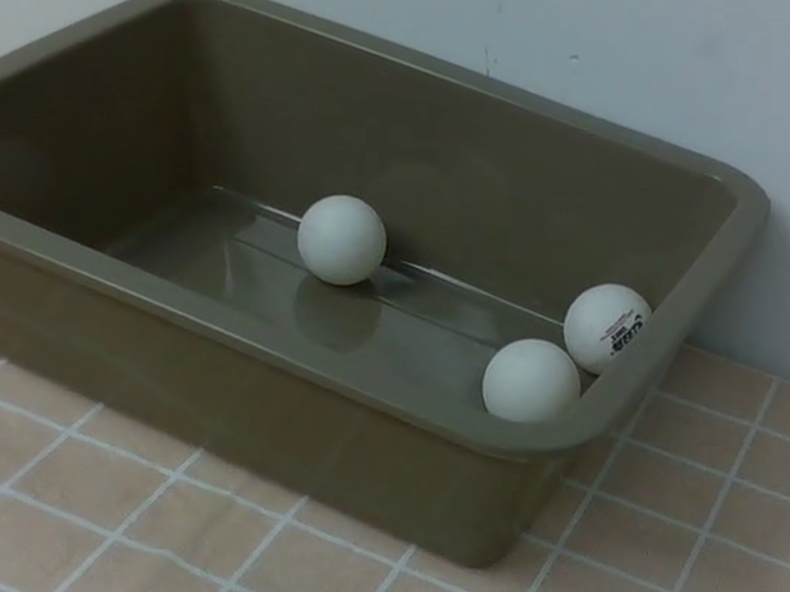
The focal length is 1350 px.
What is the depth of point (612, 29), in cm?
57.2
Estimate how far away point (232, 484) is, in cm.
52.2
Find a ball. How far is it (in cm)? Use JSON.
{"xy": [338, 235], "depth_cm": 60.0}
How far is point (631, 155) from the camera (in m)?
0.576
